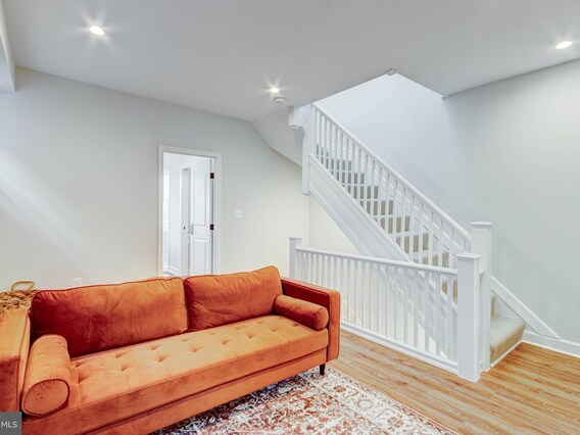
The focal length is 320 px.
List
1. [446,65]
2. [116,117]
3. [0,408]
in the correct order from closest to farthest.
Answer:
[0,408]
[446,65]
[116,117]

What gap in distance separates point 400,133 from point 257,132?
6.70 feet

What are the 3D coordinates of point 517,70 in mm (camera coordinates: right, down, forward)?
(2175, -1407, 3124)

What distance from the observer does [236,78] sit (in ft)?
10.4

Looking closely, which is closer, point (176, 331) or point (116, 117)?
point (176, 331)

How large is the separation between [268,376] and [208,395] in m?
0.41

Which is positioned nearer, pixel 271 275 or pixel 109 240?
pixel 271 275

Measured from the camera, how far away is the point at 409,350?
9.17 ft

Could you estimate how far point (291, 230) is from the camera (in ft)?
17.3

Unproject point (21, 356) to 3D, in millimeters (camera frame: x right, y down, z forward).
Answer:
(-1157, 601, 1320)

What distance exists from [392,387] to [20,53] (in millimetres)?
4022

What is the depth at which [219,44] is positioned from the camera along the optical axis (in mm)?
2537

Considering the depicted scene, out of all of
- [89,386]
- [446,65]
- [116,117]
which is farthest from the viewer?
[116,117]

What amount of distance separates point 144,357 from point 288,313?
1091 mm

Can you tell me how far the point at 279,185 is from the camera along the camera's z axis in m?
5.09

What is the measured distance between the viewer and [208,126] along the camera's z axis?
4302mm

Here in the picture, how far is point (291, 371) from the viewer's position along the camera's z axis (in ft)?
7.00

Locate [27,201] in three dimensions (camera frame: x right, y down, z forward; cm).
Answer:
(-256, -15, 297)

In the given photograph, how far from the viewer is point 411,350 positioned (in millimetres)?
2788

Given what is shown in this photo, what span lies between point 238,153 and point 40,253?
105 inches

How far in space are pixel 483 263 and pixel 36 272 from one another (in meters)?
4.06

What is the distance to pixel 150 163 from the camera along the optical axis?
12.4 ft

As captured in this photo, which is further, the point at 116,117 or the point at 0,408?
the point at 116,117
